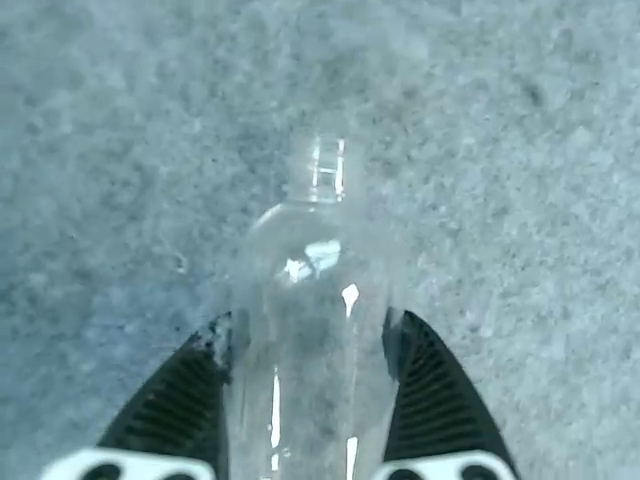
Determine whether the uncapped bottle at 311,251 is positioned at a distance of less than 8 centimetres from the camera.
No.
How distant is the uncapped bottle at 311,251 from the spot at 532,110? Reply in plain English.
The 3D distance between the spot at 532,110 and the uncapped bottle at 311,251 comes to 8.6 centimetres.
Compared with the spot at 13,183, is the spot at 537,403 closer to the camera?
No.
Report the point-to-point distance between the spot at 167,169 and the spot at 406,28. Reply in plain English.
The distance separating the spot at 167,169 and the spot at 406,28 is roughly 8.3 centimetres.
What's the range from the camera to the spot at 167,169? Reply in plain English.
The spot at 167,169 is at a depth of 12.8 centimetres.
what depth is the spot at 532,110 at
Reply in plain English.
The estimated depth of the spot at 532,110 from the camera is 14.7 centimetres.
